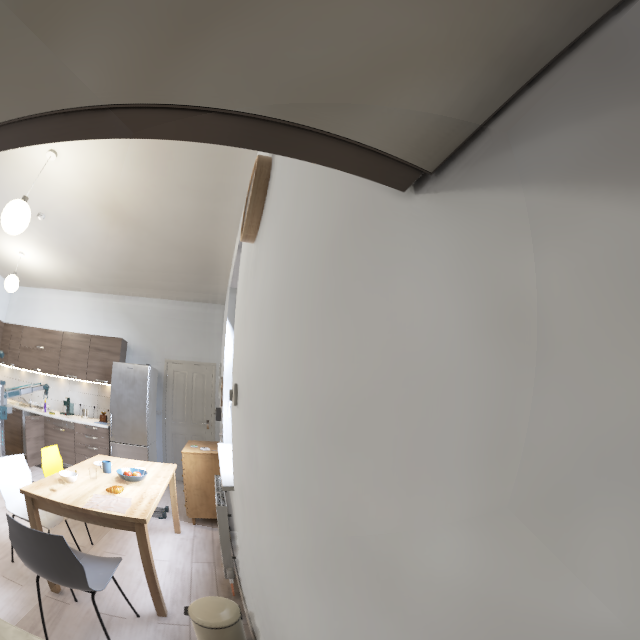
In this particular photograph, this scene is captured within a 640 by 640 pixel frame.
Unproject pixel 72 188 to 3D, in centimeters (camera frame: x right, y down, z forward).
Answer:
(-228.3, -121.3, 161.4)

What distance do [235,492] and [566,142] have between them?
1415 mm

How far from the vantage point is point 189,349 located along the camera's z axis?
14.106 feet

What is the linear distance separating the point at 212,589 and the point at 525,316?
7.501 feet

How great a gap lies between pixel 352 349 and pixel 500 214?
124 mm

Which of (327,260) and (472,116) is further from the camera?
(327,260)

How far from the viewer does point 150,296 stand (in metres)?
4.191

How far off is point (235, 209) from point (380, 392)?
257.7cm

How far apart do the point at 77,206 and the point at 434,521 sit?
3.278m

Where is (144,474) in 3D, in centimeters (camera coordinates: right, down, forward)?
(-131.7, 116.0, 155.7)

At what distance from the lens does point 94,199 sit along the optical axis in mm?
1839

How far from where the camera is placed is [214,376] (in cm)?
432.5

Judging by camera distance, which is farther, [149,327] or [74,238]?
[149,327]

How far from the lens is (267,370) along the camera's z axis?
0.449 meters

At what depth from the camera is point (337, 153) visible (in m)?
0.106

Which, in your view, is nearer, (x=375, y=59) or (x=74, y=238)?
(x=375, y=59)

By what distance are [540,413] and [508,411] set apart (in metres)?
0.012

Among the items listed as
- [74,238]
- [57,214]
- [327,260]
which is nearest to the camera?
[327,260]

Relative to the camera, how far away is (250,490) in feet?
1.964

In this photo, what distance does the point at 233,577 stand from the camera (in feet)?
3.837

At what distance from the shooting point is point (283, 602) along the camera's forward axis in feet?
0.935

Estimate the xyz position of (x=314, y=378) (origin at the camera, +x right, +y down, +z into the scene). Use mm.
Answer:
(-5, 52, 241)

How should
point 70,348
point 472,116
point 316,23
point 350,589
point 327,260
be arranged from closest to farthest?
point 316,23, point 472,116, point 350,589, point 327,260, point 70,348
